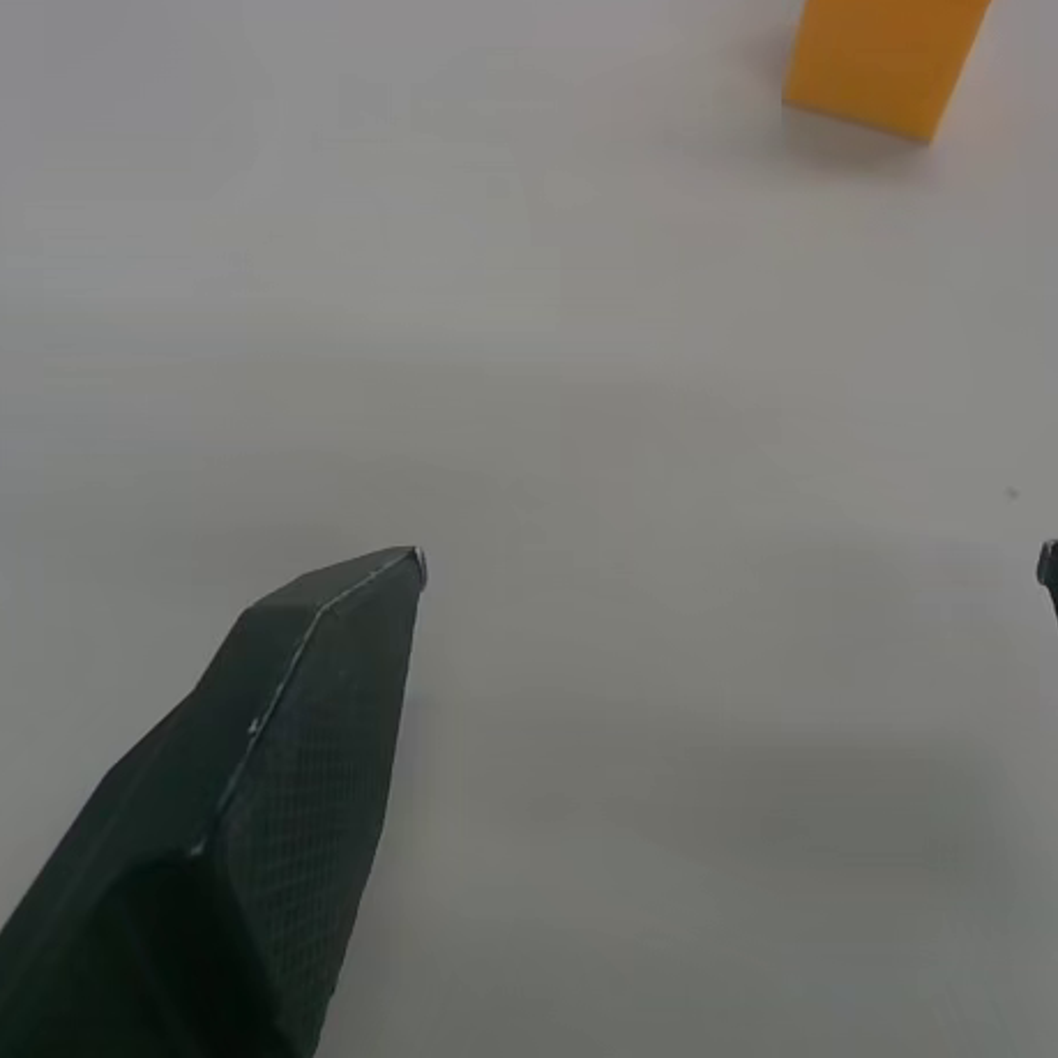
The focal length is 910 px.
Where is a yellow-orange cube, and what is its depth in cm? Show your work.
Pixel: (897, 33)
Edges: (805, 2), (971, 49)
Apparent span = √((971 - 805)² + (49 - 2)²) = 173 px
Physical span ≈ 2.9 cm
Depth = focal length · physical span / apparent span = 910 · 2.9 / 173 = 15.3 cm
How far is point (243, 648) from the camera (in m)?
0.07
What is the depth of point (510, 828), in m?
0.09
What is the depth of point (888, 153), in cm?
15.8
